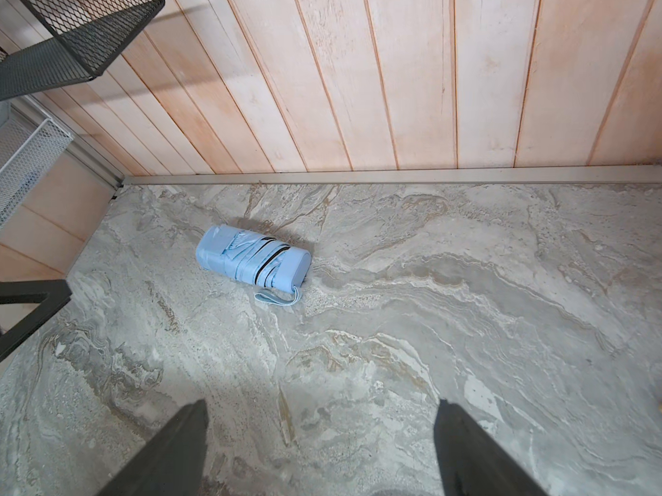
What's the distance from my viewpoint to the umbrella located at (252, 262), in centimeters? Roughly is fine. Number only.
41
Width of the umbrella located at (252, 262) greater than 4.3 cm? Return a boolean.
true
